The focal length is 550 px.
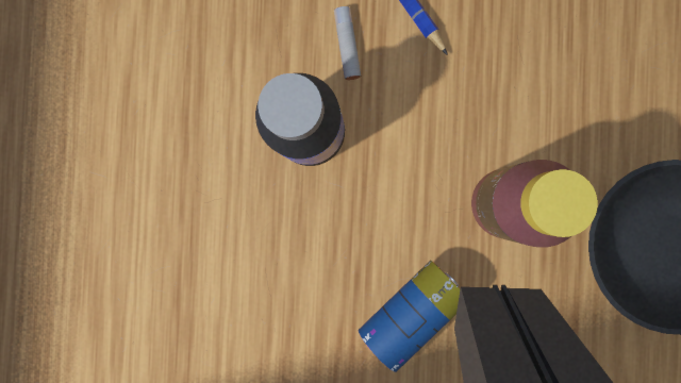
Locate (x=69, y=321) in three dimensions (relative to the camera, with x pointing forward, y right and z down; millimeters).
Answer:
(355, -174, 84)

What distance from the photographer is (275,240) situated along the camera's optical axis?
35.0cm

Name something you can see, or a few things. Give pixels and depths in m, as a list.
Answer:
- bowl [642, 246]: 0.335 m
- battery [412, 316]: 0.312 m
- bottle [534, 203]: 0.246 m

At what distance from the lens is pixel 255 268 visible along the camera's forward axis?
0.35m

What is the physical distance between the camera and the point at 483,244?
34.4cm

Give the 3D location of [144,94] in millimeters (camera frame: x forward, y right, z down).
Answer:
(356, -127, -63)

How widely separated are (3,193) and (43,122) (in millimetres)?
52

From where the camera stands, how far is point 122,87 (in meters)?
0.36

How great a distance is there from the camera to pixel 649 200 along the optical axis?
335 millimetres

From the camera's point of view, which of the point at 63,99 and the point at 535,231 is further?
the point at 63,99

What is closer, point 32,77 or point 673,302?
point 673,302

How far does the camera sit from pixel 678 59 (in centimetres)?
34.1

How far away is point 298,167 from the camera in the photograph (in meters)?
0.35

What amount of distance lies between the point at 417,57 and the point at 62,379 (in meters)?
0.31

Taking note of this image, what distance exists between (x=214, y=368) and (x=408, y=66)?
227 millimetres

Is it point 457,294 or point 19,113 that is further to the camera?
point 19,113

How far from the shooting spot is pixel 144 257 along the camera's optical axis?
0.35 m

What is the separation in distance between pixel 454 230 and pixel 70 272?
0.812 feet
